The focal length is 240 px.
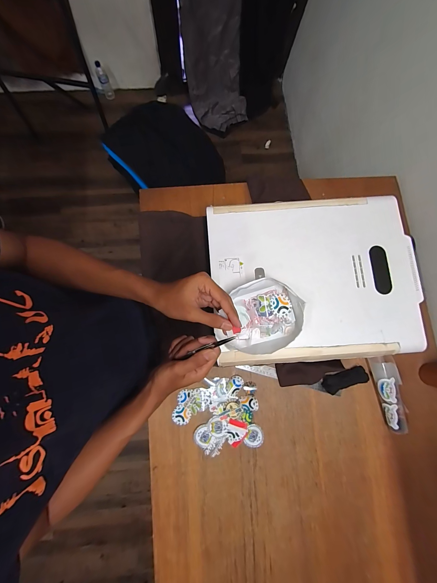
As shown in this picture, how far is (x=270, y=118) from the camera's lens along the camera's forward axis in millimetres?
1766

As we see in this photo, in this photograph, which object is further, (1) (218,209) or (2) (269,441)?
(2) (269,441)

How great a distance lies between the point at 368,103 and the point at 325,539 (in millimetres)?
2087

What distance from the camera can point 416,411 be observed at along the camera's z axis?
727 millimetres

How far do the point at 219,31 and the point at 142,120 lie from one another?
88.2cm

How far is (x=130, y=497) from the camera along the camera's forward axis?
1.341 m

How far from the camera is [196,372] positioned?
1.264ft

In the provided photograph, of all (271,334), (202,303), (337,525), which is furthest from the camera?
(337,525)

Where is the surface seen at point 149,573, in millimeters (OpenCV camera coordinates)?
(-382, 1535, 1325)

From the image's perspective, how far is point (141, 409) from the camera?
387 mm

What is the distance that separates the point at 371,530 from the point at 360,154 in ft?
6.197

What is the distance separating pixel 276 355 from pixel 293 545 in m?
0.542

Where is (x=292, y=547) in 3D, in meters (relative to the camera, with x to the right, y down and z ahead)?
(0.196, 0.683, 0.660)

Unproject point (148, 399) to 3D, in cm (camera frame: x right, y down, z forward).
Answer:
(-11.3, 17.4, 38.3)

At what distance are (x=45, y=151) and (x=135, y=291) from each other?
73.25 inches

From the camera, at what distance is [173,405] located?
0.721 metres

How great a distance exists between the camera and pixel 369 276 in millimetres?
599

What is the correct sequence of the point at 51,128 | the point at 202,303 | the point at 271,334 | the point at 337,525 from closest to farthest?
the point at 202,303, the point at 271,334, the point at 337,525, the point at 51,128

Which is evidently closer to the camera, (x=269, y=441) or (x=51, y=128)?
(x=269, y=441)

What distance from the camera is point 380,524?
2.225ft

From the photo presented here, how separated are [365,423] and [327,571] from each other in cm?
37.4

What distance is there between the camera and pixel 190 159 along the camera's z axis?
1394mm

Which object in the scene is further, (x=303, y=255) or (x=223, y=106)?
(x=223, y=106)
